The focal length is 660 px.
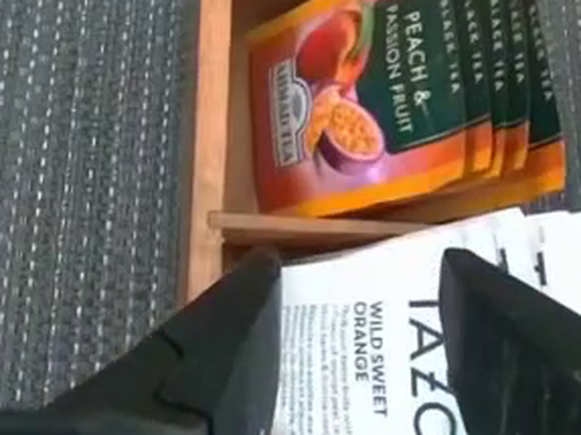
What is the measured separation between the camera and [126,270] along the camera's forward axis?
0.642 ft

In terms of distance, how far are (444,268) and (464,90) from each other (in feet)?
0.226

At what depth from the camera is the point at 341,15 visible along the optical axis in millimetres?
176

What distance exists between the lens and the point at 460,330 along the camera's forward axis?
0.092 metres

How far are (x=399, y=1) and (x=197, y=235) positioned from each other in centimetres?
7.8

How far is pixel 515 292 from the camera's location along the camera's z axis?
0.282 feet

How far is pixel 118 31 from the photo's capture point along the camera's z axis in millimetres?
212

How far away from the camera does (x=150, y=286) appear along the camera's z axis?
0.196 m

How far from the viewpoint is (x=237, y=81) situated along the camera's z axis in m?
0.198

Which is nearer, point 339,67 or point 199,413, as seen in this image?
point 199,413

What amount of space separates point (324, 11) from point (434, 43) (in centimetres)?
3.6

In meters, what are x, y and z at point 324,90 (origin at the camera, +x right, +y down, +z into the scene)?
(0.009, -0.034, 0.176)

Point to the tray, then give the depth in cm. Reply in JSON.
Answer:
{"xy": [221, 85], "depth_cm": 16.4}

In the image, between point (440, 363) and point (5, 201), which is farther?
point (5, 201)

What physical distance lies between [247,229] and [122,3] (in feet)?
0.335

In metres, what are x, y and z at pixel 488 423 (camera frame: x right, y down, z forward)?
(0.025, 0.026, 0.085)

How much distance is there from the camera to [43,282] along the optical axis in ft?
0.623

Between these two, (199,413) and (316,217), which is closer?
(199,413)
